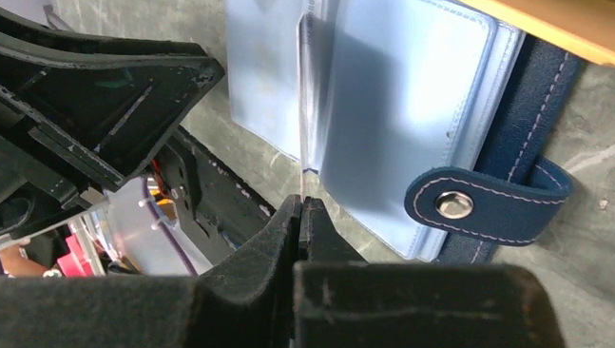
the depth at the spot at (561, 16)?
Roughly 2.7 in.

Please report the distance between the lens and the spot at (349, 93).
About 6.0 in from the camera.

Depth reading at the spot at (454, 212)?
It's 4.3 in away.

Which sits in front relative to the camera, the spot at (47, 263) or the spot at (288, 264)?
I'd say the spot at (288, 264).

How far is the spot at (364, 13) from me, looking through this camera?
5.3 in.

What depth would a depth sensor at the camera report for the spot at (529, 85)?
That's 4.2 in.

